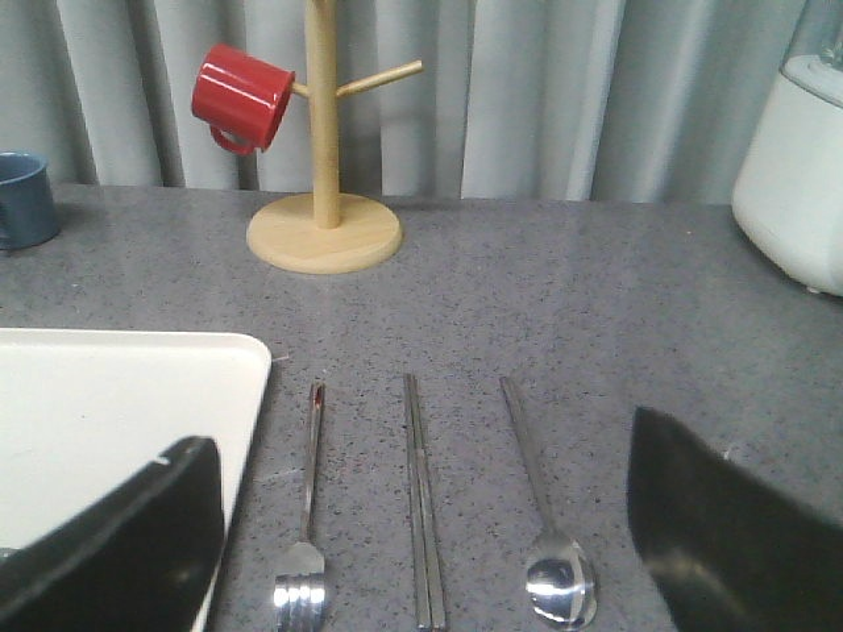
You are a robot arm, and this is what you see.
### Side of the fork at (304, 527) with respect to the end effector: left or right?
left

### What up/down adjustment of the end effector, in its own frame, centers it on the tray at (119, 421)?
down 14.8 cm

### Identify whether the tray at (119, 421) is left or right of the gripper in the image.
left

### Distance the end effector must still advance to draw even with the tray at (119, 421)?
around 26.5 cm

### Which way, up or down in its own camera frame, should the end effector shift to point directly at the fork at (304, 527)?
down

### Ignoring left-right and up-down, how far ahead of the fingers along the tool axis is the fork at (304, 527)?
around 19.3 cm

